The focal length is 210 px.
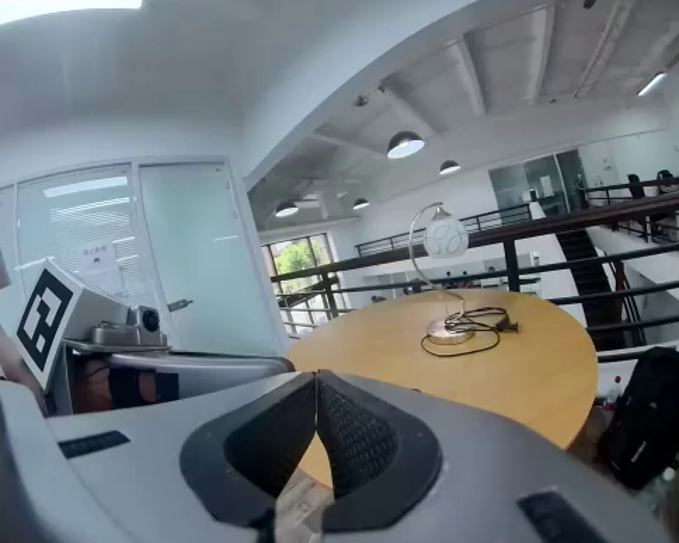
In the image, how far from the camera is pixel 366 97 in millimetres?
2422

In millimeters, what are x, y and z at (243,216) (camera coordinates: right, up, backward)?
(-991, 572, -2022)

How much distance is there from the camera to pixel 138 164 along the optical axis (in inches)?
49.87

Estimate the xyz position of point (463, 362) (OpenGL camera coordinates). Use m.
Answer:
(0.319, -0.230, -0.485)

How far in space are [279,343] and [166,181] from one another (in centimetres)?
197.9

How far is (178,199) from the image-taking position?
157.1 centimetres

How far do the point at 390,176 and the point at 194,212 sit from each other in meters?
5.63

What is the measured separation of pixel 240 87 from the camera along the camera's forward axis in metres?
1.95

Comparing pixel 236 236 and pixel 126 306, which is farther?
pixel 236 236

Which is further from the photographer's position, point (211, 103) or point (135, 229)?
point (211, 103)

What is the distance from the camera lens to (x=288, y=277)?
2.16m

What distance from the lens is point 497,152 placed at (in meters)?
4.48

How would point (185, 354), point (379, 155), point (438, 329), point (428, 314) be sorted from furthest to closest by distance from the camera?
point (379, 155) > point (428, 314) > point (438, 329) > point (185, 354)

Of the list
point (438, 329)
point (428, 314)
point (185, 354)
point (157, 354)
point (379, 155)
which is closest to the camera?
point (157, 354)

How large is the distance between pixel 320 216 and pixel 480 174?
4734mm

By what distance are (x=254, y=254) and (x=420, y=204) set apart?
17.795ft

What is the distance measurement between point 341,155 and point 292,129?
3576 millimetres

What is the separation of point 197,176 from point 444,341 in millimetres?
2351

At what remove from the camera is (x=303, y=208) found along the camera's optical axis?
5458mm

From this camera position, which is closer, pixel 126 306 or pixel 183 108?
pixel 126 306

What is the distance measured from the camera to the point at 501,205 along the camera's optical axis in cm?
499.0

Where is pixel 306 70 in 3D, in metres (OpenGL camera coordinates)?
(-0.228, 1.650, -1.330)

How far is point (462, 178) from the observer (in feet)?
17.87
